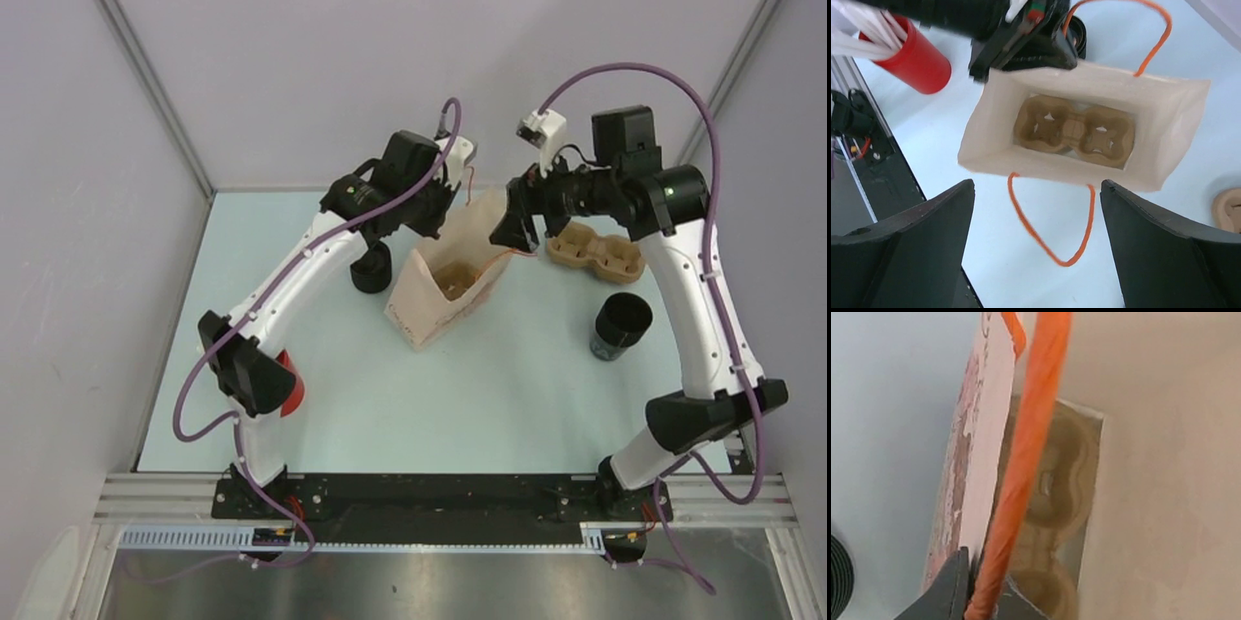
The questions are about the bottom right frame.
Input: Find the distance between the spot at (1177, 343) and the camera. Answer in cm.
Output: I'd say 27.5 cm.
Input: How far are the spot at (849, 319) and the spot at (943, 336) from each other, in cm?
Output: approx 8.3 cm
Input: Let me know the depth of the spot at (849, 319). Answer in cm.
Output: 43.2 cm or so.
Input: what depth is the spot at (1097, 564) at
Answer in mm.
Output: Maybe 357 mm.
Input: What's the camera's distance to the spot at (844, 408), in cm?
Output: I'd estimate 42.5 cm.
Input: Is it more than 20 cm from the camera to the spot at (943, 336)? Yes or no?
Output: yes
